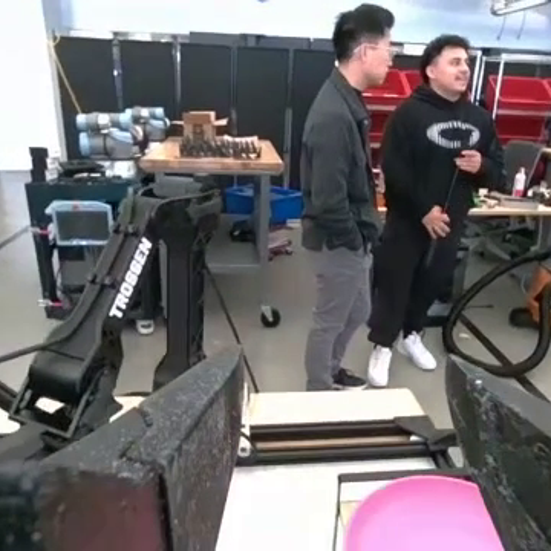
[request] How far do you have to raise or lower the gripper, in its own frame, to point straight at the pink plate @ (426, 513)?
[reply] down 26.2 cm
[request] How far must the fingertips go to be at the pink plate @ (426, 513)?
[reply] 35.1 cm
